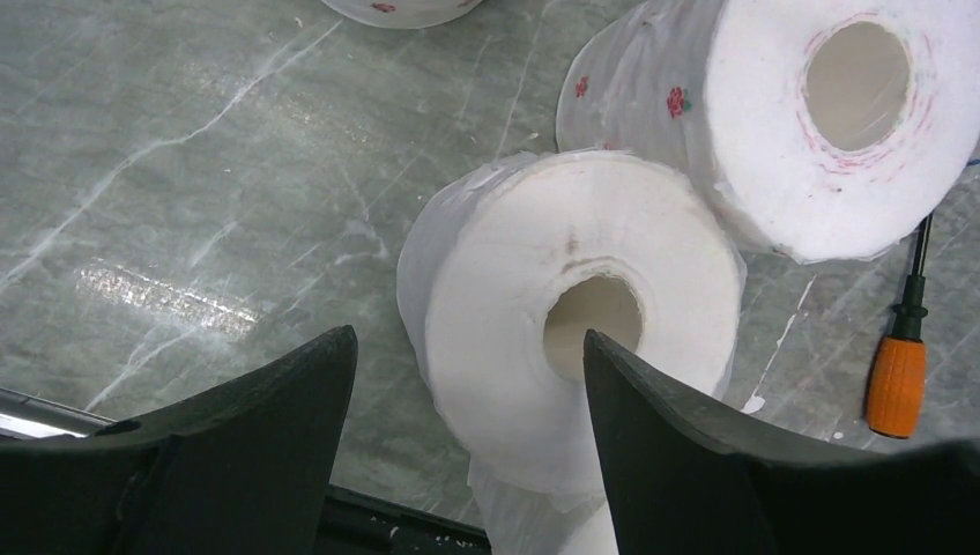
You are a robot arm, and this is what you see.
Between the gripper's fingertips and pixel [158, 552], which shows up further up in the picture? The gripper's fingertips.
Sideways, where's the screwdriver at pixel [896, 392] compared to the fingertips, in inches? 10.5 in to the right.
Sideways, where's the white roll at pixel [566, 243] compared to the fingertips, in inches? 1.2 in to the right.
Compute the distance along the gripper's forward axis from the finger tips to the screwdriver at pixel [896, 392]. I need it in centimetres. 6.6 cm.
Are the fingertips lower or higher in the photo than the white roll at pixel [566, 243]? Lower.
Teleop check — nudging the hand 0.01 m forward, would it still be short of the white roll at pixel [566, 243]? Yep.
